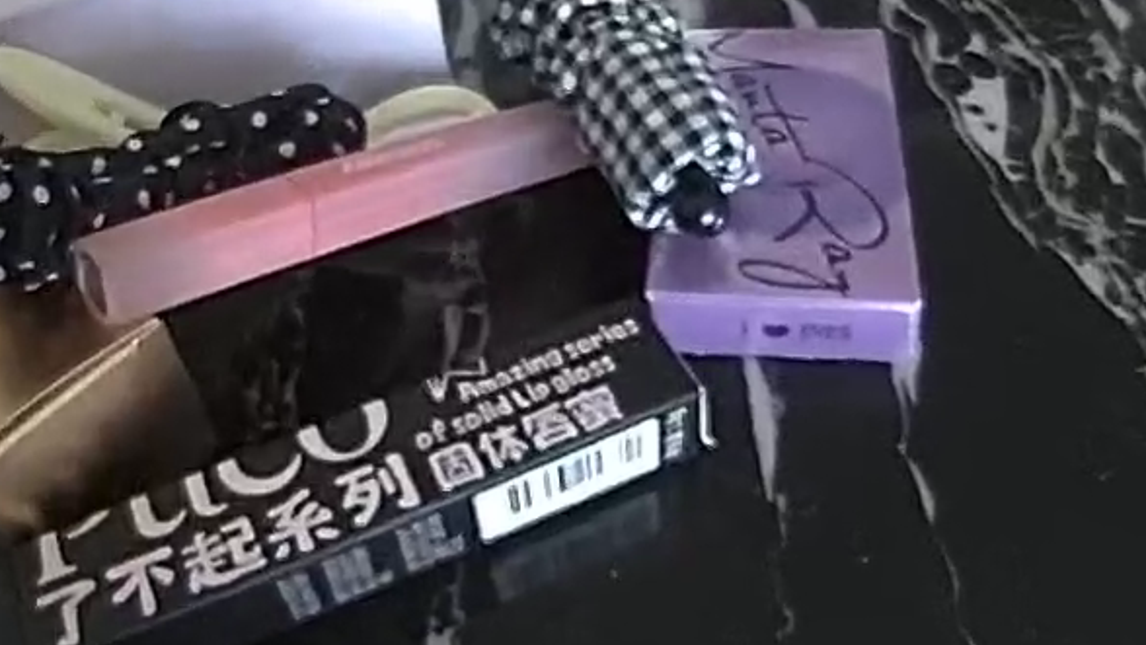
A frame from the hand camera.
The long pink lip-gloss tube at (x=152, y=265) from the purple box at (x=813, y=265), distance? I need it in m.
0.116 meters.
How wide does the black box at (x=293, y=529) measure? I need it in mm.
29 millimeters.
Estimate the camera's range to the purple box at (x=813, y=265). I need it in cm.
21.2 centimeters.
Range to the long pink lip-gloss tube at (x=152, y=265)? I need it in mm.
192 millimeters.
